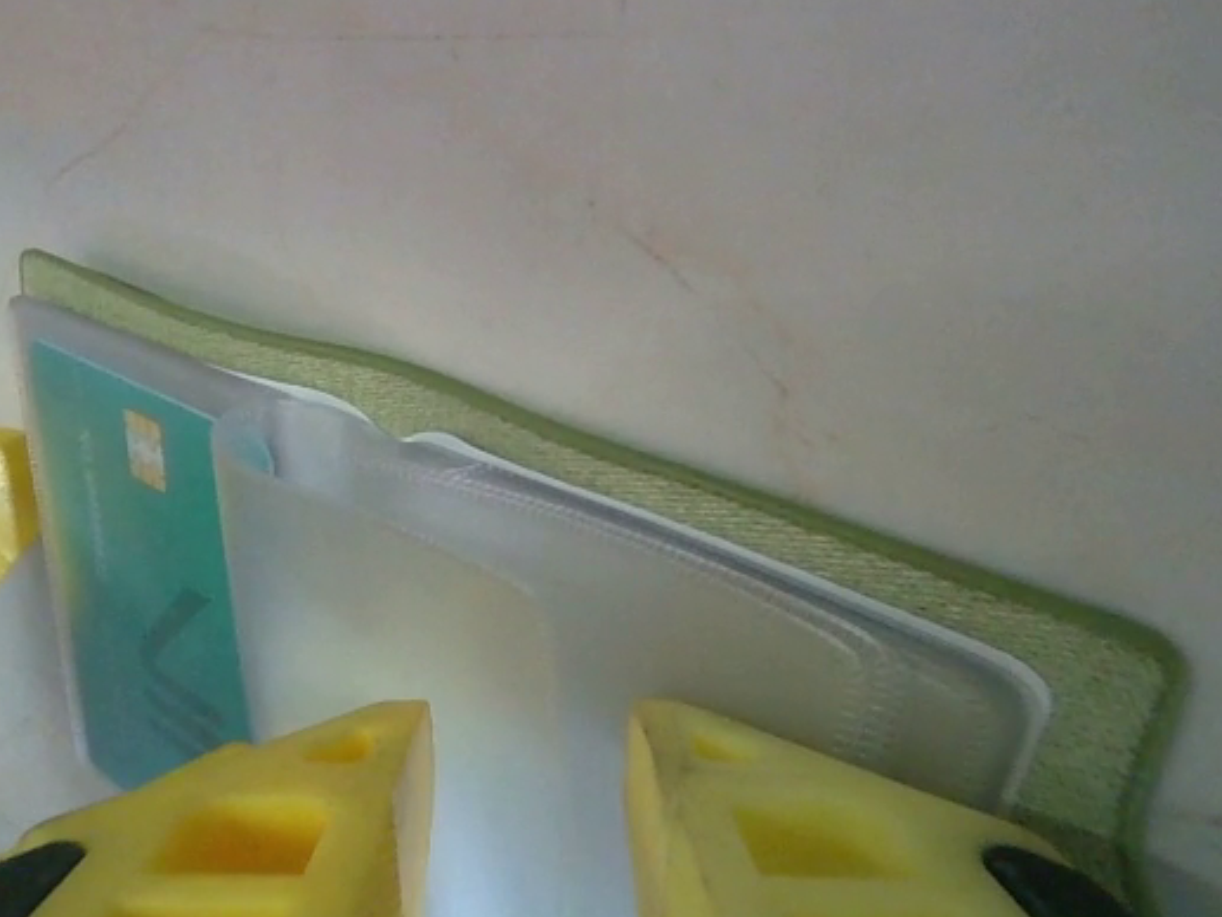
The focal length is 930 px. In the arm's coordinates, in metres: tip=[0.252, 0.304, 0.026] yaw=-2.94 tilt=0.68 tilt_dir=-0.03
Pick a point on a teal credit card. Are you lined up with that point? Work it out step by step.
Teal credit card: at (124, 450)
Spot straight below the gripper: (589, 700)
Offset right in the picture ≈ -0.078 m
Offset up in the picture ≈ 0.013 m
Picture right, in the arm's axes = (cos(yaw), sin(yaw)) = (cos(-2.94), sin(-2.94)) = (-0.980, -0.200)
Picture up, in the arm's axes = (-sin(yaw), cos(yaw)) = (0.200, -0.980)
Move = offset right · picture right + offset up · picture up = -0.078 · (-0.980, -0.200) + 0.013 · (0.200, -0.980) = (0.079, 0.003) m
Goal = tip + move = (0.252, 0.304) + (0.079, 0.003) = (0.331, 0.307) m
Length of the move = √(0.079² + 0.003²) = 0.079 m
Lined up (within 0.02 m)? 0.079 ≥ 0.02, so no
